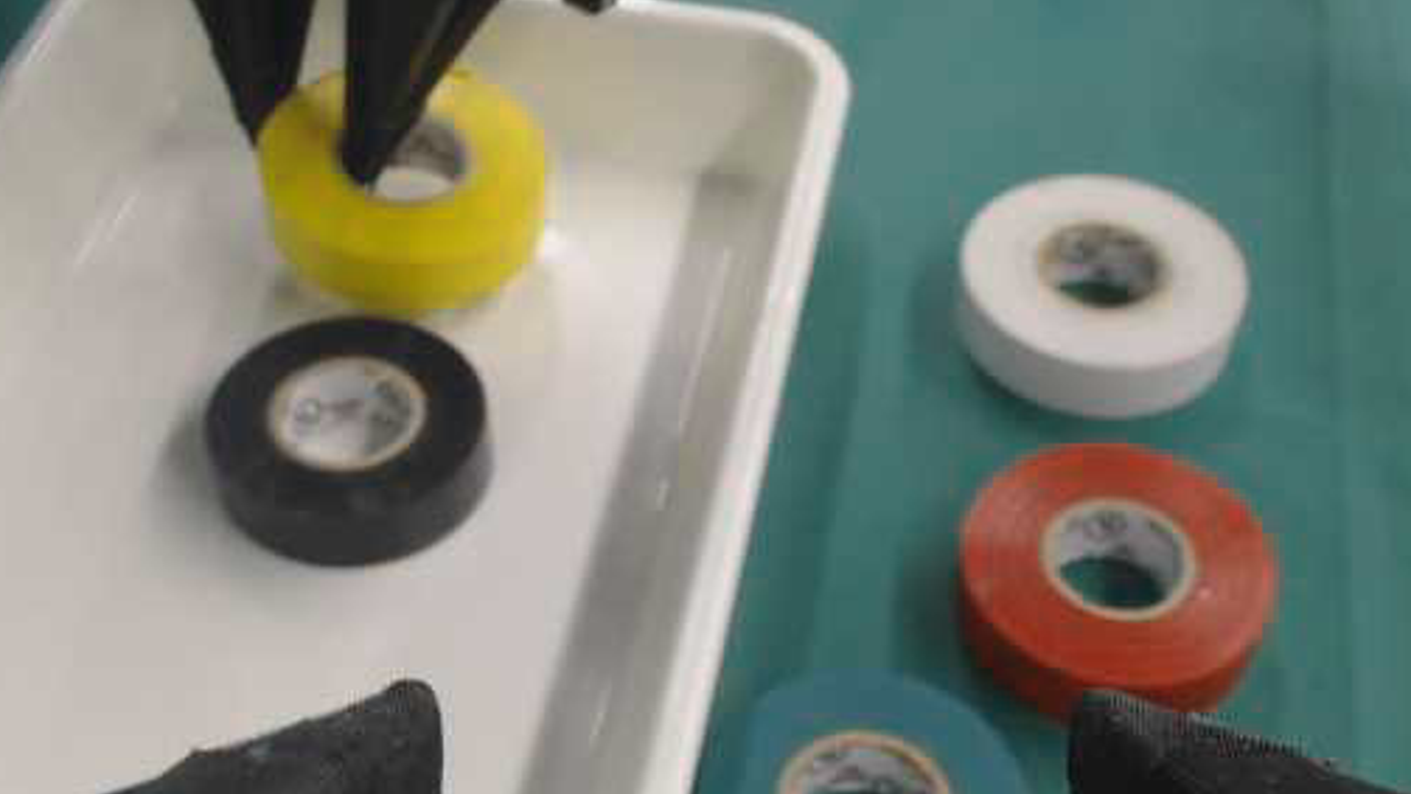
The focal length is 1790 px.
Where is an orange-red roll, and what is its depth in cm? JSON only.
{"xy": [1084, 500], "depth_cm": 42.4}
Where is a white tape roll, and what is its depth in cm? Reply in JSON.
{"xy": [1101, 287], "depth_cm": 48.6}
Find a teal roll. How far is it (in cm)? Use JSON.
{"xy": [896, 739], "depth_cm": 37.9}
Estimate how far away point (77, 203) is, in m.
0.487
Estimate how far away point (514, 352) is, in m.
0.470
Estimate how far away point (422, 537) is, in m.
0.422
